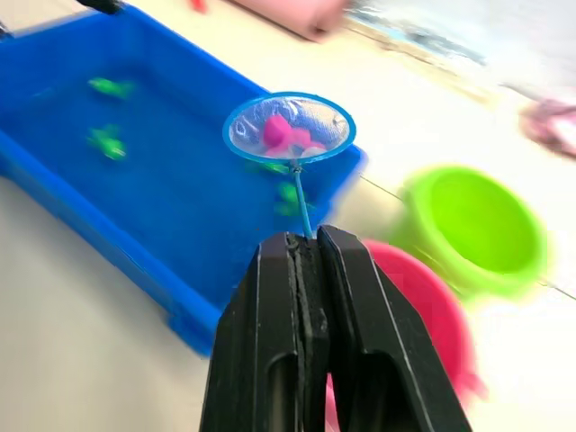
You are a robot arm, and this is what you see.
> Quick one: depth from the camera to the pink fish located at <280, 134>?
Its depth is about 0.199 m.
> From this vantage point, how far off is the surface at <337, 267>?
0.070 m or so.
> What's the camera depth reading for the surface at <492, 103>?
Its depth is about 0.587 m.
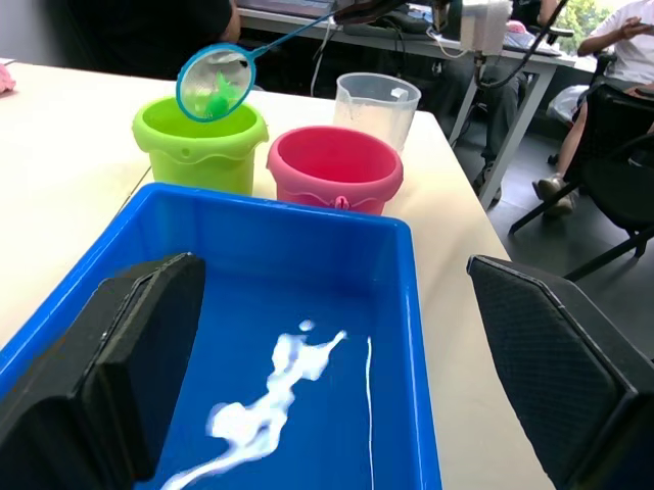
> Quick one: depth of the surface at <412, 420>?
Its depth is about 0.166 m.
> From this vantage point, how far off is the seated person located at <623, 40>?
1.637 m or so.
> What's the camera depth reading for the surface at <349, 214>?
Its depth is about 0.269 m.
